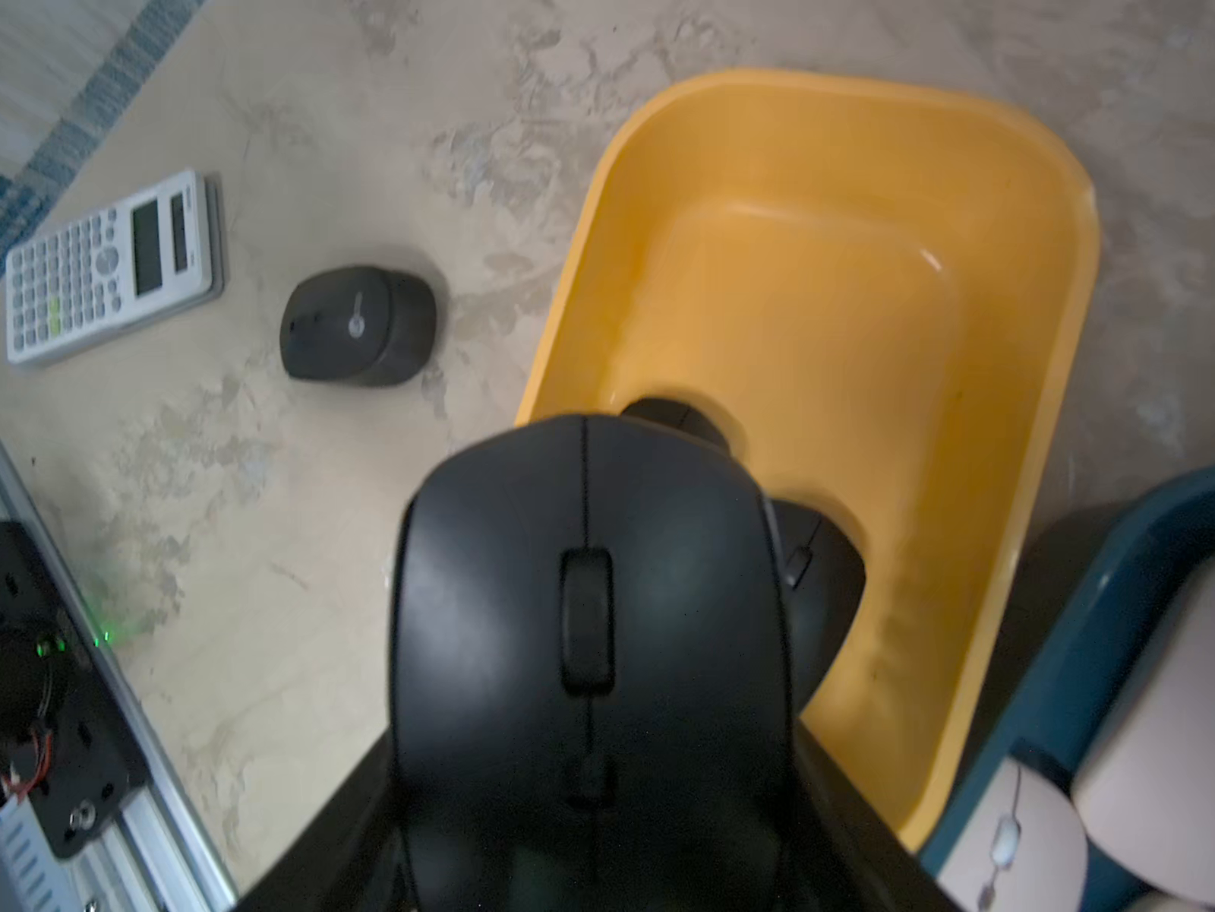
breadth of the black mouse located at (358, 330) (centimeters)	5.7
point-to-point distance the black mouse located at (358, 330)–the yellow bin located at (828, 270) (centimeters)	22.9
